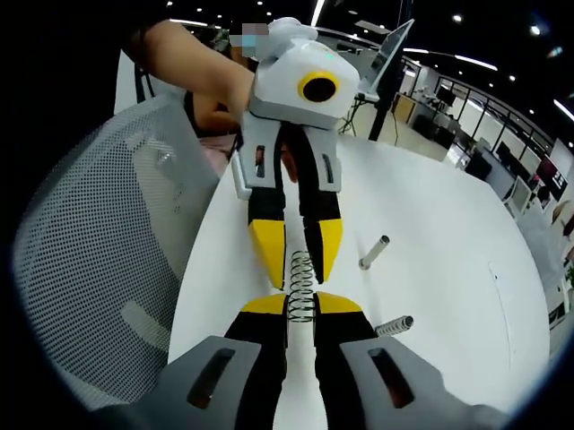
What depth does the camera see the surface at 261,164 at?
1: 24.8cm
2: 13.2cm
2
The surface at 259,133 or the surface at 303,328, which one's closer?
1: the surface at 259,133
2: the surface at 303,328
1
How far is the surface at 201,219 from me, looking through this camera?
1: 54.4cm
2: 26.5cm
3: 111.9cm
2
